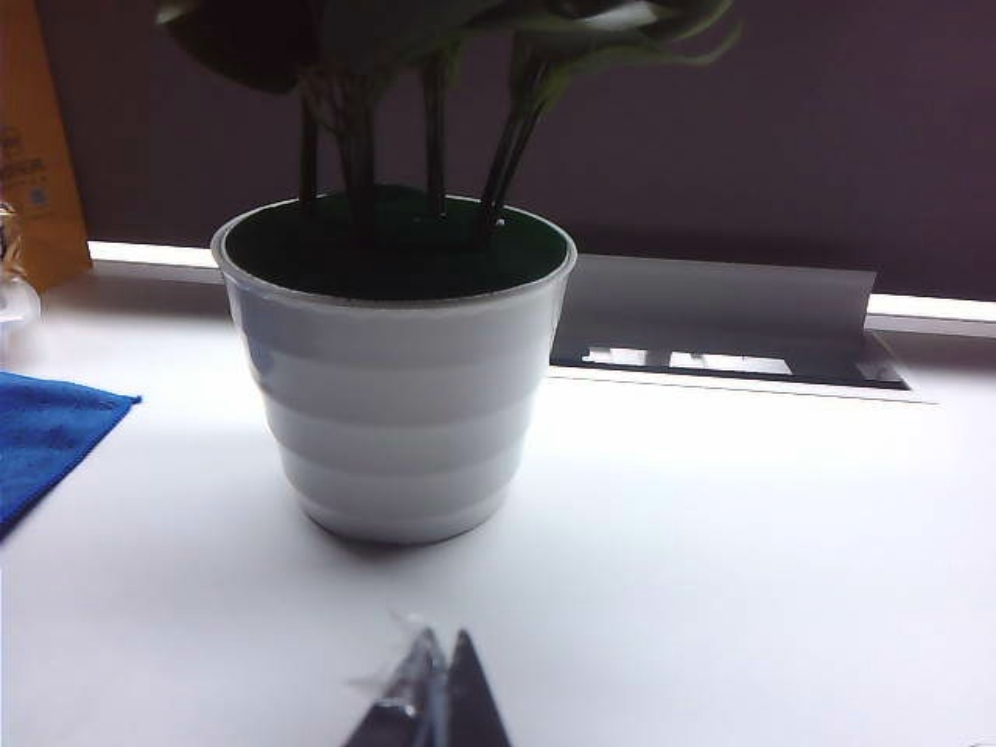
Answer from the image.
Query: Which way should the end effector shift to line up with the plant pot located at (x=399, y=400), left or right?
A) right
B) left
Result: B)
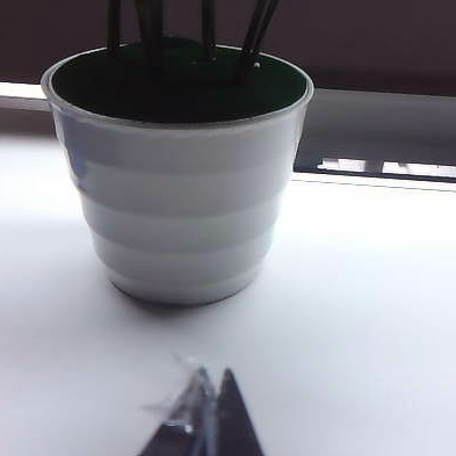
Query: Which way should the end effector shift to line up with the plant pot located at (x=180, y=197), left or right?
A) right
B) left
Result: B)
